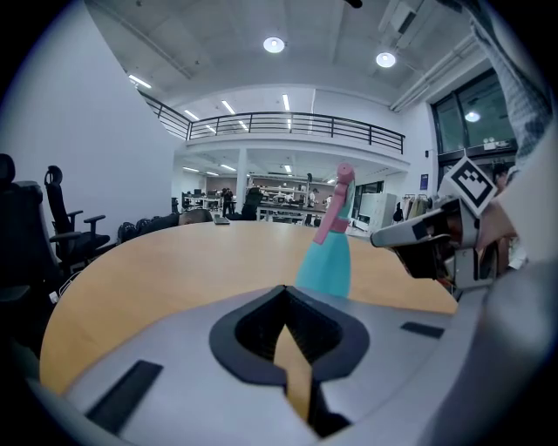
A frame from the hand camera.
Operator: Q: distance between the surface at (322, 279) and the surface at (167, 184)?
Robot: 3.16 m
Operator: Tell me if the surface at (228, 138) is farther away than the surface at (322, 279).
Robot: Yes
Operator: Roughly how much farther back than the surface at (164, 199) is the surface at (263, 138)?
Robot: 1.09 m
Operator: If I'm looking through this camera, how far away is the surface at (159, 200)?
Robot: 1.96 m
Operator: dist the surface at (167, 183) to the surface at (228, 138)?
Robot: 2.11 m
